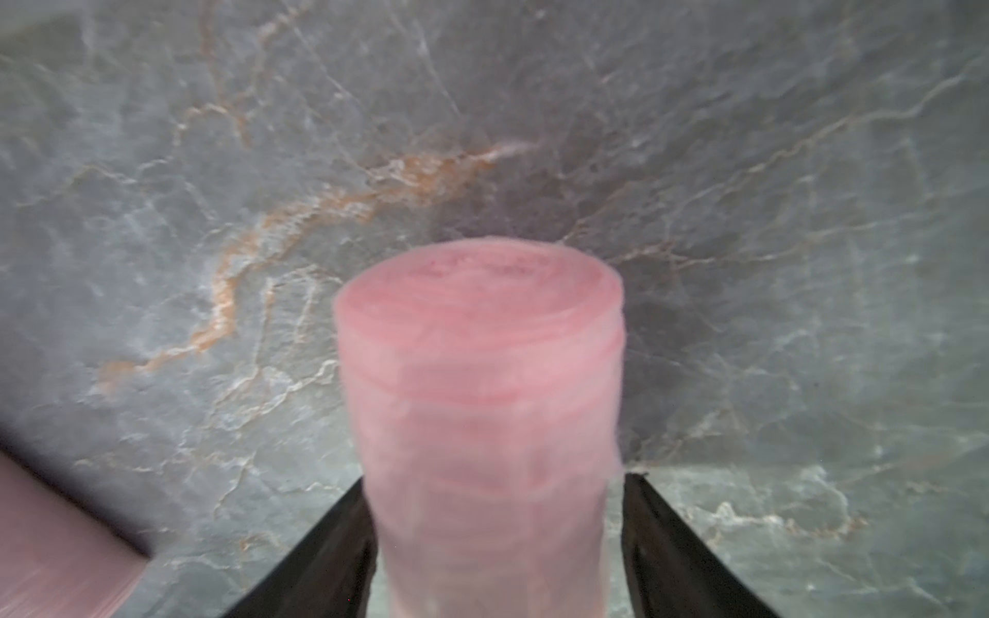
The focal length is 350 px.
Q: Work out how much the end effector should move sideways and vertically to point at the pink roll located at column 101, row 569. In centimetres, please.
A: You'd go 17.3cm to the left and 7.7cm down.
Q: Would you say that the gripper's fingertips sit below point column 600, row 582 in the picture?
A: No.
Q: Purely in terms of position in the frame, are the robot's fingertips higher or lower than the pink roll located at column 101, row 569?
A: In the frame, the robot's fingertips appear higher than the pink roll located at column 101, row 569.
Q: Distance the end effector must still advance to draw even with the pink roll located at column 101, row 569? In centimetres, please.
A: 2.3cm.
